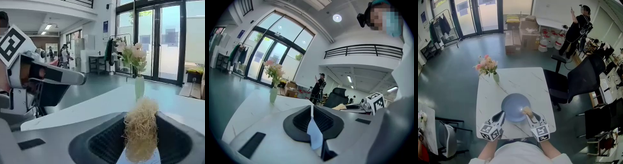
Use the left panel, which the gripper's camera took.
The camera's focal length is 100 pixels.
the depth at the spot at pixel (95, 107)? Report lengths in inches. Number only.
20.6
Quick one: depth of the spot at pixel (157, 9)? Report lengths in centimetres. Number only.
207.7
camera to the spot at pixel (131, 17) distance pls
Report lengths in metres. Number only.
2.826
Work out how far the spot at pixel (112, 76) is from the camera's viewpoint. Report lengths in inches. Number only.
146.1
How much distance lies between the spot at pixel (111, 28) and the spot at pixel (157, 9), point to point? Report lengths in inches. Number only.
69.8
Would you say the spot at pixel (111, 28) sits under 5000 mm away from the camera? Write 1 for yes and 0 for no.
1
